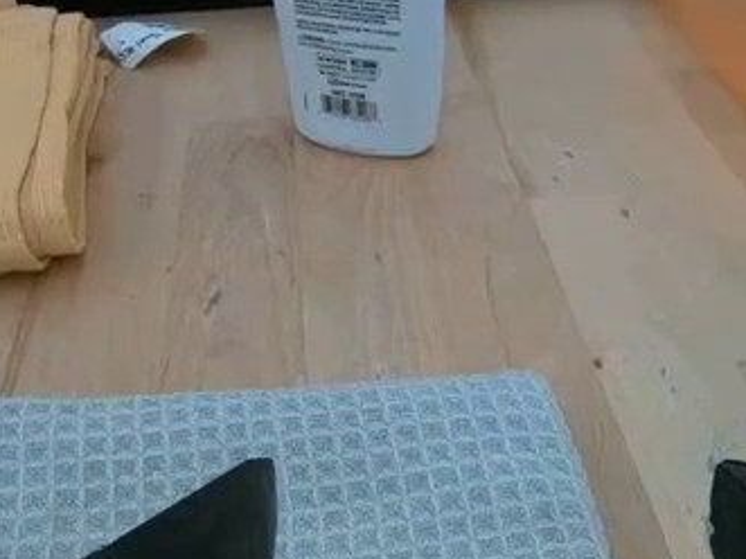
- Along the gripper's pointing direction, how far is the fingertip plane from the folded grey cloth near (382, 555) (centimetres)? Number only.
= 5.0
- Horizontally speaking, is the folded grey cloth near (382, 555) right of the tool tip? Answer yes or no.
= no
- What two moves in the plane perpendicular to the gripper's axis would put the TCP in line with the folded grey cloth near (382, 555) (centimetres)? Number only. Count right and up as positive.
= (-2.2, -4.6)
